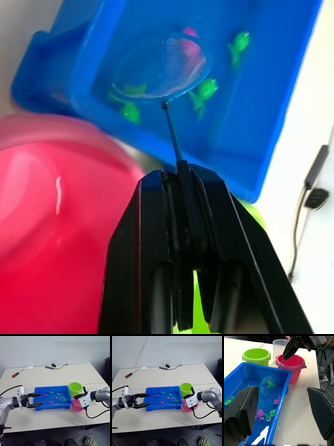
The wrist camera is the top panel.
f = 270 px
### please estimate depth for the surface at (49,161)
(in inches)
6.1 in

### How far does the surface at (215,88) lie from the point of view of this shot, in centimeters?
25.5 cm

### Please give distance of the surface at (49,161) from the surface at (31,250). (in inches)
2.2 in

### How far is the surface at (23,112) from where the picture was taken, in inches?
5.5 in

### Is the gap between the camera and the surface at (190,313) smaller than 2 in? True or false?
False

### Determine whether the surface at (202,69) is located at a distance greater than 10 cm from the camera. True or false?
True

